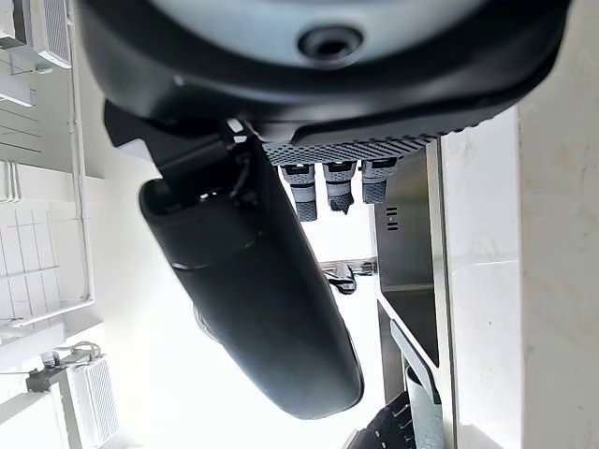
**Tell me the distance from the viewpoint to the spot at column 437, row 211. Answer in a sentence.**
The depth of the spot at column 437, row 211 is 23.8 centimeters.

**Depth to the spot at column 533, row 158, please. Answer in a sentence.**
The spot at column 533, row 158 is at a depth of 13.6 centimeters.

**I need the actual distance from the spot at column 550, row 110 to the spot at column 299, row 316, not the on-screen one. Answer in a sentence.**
The real-world distance between the spot at column 550, row 110 and the spot at column 299, row 316 is approximately 15.4 centimeters.

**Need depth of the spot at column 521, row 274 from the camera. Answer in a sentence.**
In this image, the depth of the spot at column 521, row 274 is roughly 14.5 centimeters.

